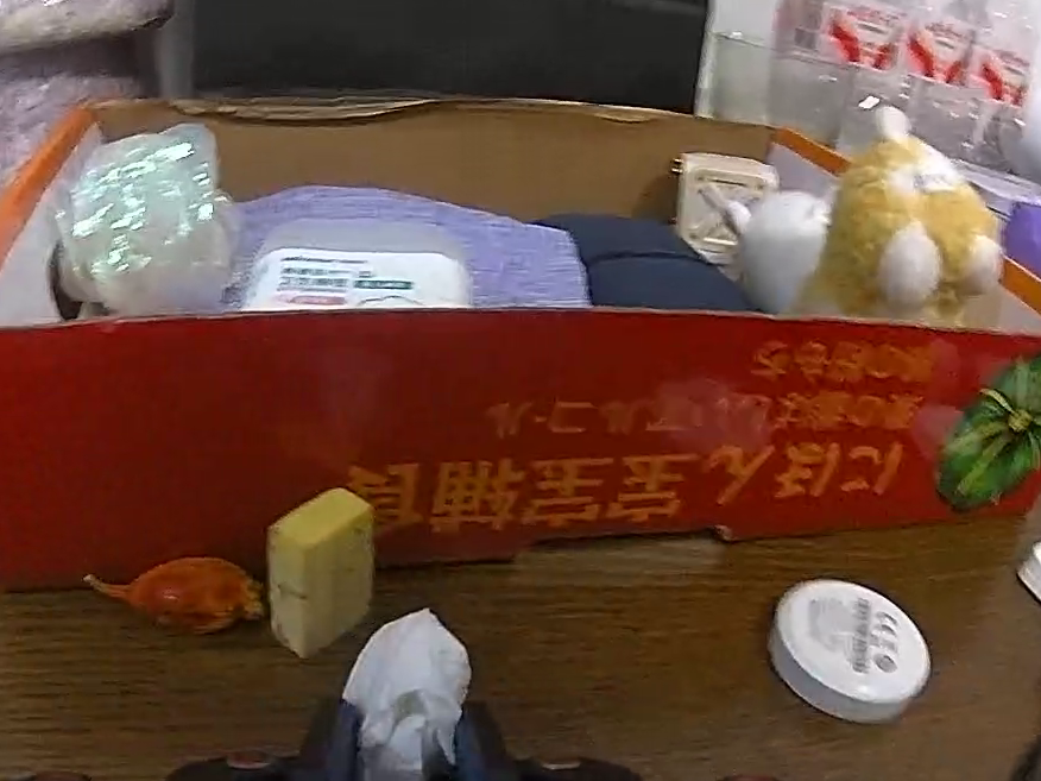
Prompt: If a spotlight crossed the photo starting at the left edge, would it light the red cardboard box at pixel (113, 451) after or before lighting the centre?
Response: before

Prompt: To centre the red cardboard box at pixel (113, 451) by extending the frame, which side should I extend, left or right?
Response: left

